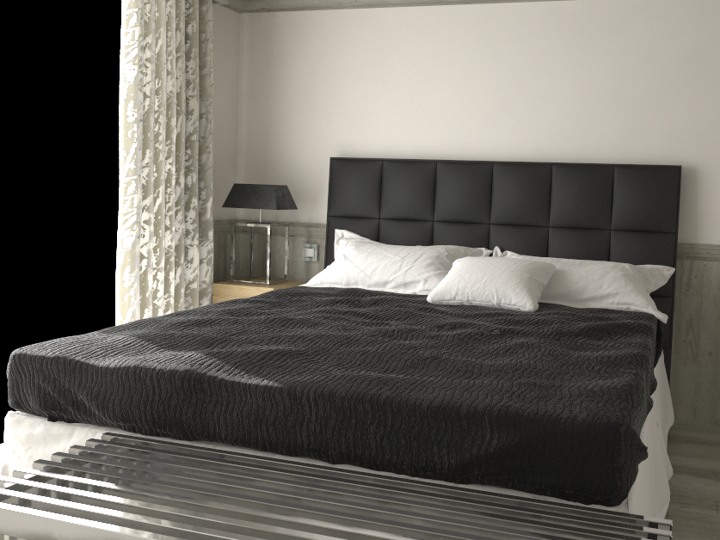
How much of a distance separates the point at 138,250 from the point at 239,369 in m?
2.35

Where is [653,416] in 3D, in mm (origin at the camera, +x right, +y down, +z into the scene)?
(1284, 647, 3202)

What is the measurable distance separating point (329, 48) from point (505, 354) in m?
3.29

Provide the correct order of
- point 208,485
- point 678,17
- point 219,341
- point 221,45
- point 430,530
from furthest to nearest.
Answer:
point 221,45
point 678,17
point 219,341
point 208,485
point 430,530

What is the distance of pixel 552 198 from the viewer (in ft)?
15.6

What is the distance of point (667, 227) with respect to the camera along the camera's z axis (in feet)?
14.7

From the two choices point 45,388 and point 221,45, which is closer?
point 45,388

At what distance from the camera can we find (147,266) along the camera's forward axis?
4840 millimetres

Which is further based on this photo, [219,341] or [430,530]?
[219,341]

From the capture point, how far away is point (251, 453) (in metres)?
2.54

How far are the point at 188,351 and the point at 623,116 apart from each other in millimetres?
3168

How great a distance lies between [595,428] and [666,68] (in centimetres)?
326

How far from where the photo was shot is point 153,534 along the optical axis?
6.27ft

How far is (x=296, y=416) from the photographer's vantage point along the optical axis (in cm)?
244

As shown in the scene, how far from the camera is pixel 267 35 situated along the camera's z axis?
18.5 feet

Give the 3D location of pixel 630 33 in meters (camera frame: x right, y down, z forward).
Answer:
(1.72, -1.52, 4.59)

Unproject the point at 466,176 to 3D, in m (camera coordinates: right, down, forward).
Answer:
(0.72, -0.63, 4.98)

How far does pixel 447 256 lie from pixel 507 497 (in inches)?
108

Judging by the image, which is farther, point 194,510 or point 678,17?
point 678,17

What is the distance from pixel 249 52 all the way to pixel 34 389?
3.54 meters

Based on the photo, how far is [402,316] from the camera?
3.71 m

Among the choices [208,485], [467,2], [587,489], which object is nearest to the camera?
[587,489]

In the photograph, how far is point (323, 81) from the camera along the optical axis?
18.0 feet
